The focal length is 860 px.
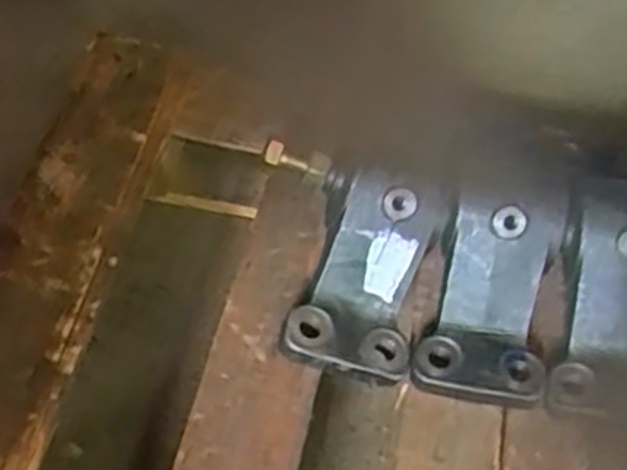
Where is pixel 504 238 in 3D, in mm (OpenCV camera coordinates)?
(119, 2, 533)

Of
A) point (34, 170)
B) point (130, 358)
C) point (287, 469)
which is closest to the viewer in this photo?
point (287, 469)

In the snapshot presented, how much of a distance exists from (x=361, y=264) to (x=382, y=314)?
3.7 cm

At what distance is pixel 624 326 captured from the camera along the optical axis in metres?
0.54

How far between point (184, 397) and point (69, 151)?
0.671 feet

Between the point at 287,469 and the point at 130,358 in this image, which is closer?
the point at 287,469

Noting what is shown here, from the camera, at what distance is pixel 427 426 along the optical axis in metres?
0.53

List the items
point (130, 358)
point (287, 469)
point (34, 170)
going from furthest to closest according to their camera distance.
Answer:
point (130, 358), point (34, 170), point (287, 469)

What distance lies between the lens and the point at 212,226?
74.8cm

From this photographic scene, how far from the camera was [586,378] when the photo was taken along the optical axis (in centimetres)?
54.6

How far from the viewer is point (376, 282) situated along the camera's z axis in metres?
0.56

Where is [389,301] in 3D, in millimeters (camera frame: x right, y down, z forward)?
(50, 43, 560)

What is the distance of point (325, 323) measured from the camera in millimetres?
547

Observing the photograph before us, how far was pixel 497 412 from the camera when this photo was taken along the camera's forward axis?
0.54 meters

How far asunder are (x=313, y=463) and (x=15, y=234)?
0.27 m

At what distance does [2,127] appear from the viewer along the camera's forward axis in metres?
0.77

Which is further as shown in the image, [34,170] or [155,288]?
[155,288]

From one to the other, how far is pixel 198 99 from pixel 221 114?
23 mm

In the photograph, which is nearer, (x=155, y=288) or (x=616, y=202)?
(x=616, y=202)

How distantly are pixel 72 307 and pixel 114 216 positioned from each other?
2.88 inches

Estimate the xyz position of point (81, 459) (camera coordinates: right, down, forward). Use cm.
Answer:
(-17.1, 16.5, 63.5)

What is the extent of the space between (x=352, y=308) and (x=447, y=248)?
0.07 meters

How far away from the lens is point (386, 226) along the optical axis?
1.768 feet
